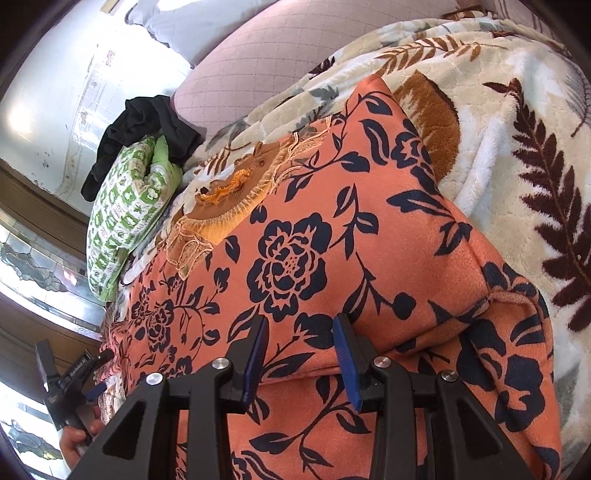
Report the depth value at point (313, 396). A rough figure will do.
Somewhere near 11 cm.

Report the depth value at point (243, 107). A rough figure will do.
Somewhere near 35 cm.

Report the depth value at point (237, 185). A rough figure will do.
Somewhere near 24 cm.

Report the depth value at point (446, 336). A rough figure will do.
Somewhere near 8 cm.

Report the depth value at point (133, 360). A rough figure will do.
Somewhere near 25 cm.

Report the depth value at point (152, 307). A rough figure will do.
Somewhere near 29 cm.

